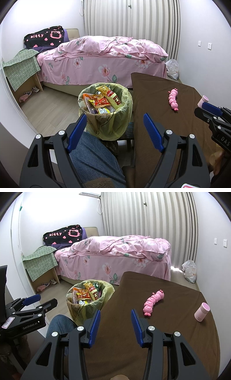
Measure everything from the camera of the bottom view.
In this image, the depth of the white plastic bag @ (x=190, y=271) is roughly 1279 mm.
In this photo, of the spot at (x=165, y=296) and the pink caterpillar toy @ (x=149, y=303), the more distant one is the spot at (x=165, y=296).
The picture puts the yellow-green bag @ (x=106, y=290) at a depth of 416 mm.
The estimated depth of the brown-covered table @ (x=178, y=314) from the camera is 270 mm.
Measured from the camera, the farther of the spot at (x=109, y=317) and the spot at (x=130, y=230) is the spot at (x=130, y=230).
